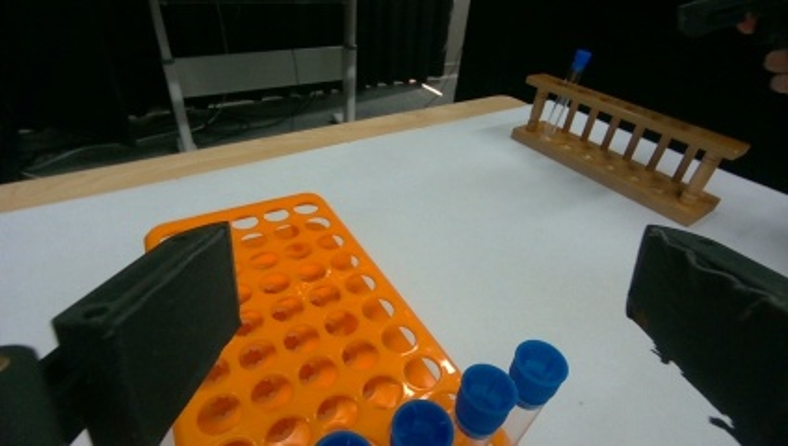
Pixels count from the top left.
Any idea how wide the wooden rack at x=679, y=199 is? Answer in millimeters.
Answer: 89 mm
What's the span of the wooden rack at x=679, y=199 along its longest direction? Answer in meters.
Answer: 0.21 m
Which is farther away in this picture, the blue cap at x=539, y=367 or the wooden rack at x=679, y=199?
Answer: The wooden rack
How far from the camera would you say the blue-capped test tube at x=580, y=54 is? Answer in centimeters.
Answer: 47 cm
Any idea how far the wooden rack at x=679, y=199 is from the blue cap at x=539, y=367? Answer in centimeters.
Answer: 40 cm
